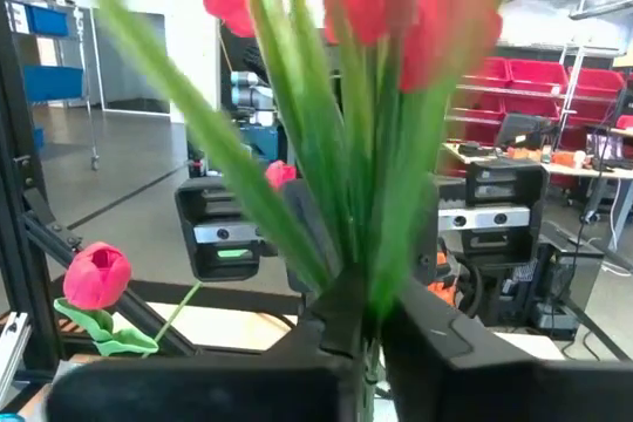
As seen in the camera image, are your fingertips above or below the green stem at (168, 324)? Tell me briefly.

In the camera image, the fingertips are above the green stem at (168, 324).

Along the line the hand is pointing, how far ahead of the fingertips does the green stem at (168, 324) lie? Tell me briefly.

The green stem at (168, 324): 0.272m.

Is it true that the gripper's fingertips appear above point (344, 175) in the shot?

No.

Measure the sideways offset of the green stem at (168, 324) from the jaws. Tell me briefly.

Close to 0.208m left.

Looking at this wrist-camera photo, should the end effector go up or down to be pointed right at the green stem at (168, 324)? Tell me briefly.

In the picture, down.

